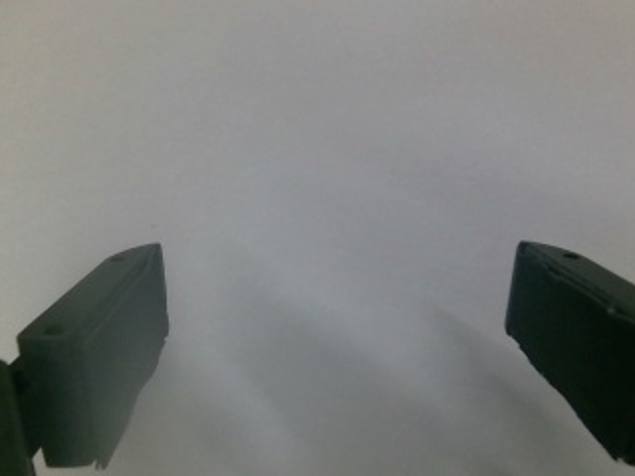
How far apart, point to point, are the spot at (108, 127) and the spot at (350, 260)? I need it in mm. 114
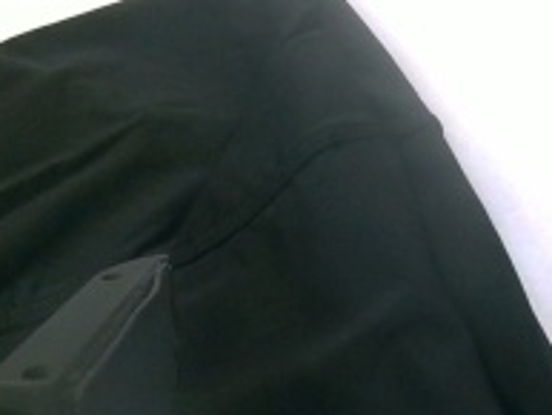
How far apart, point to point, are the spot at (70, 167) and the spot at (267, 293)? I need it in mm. 79
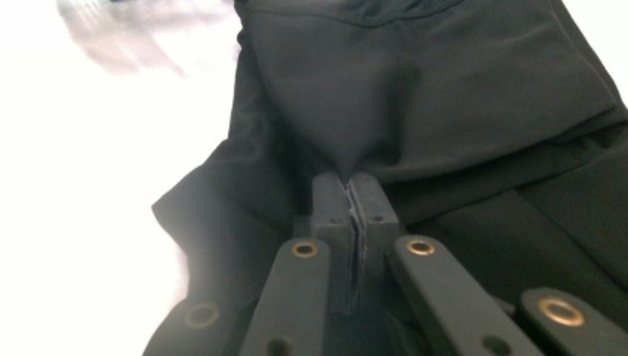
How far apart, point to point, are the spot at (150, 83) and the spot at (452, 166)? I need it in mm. 179
